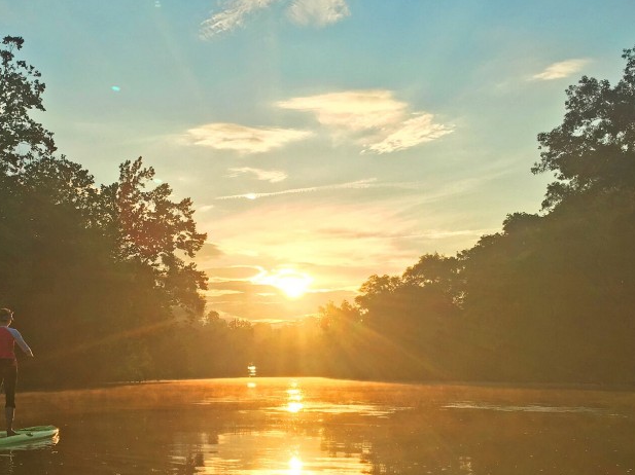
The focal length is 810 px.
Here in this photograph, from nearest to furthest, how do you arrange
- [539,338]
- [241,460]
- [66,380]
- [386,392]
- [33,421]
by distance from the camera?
[241,460] < [33,421] < [386,392] < [66,380] < [539,338]

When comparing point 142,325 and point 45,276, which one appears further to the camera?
point 142,325

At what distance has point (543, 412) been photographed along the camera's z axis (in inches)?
1043

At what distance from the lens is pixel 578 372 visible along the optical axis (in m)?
60.8

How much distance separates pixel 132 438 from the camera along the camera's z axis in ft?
53.4

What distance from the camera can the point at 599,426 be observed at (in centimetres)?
2104

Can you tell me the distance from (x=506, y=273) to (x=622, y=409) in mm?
34114

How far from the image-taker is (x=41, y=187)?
2025 inches

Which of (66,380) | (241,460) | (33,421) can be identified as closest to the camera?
(241,460)

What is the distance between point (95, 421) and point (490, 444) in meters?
10.2

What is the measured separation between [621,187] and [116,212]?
37168mm

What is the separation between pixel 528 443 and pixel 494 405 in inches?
569

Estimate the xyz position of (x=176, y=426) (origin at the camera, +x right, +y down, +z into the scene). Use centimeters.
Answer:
(-350, 468, 1983)

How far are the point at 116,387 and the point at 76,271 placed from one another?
894cm

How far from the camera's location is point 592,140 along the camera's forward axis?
54623 mm

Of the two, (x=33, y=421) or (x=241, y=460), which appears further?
(x=33, y=421)

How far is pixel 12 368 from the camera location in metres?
15.2

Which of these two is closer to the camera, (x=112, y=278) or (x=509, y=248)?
(x=112, y=278)

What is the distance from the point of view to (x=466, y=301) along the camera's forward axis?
75.9m

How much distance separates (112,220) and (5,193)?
50.7ft

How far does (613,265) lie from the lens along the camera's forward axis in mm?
54343

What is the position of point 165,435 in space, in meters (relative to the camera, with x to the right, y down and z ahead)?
(-3.28, 4.27, 17.21)

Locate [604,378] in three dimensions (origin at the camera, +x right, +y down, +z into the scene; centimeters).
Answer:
(1990, 987, 5858)
